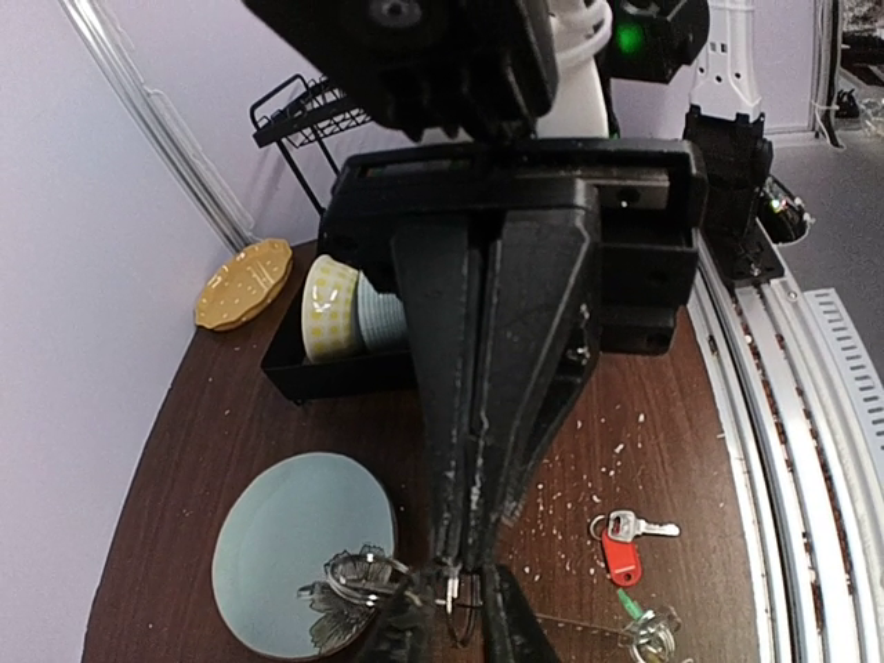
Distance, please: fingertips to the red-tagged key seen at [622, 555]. 10.0 inches.
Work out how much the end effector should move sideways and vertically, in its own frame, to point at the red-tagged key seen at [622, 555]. 4.6 inches right, 6.9 inches down.
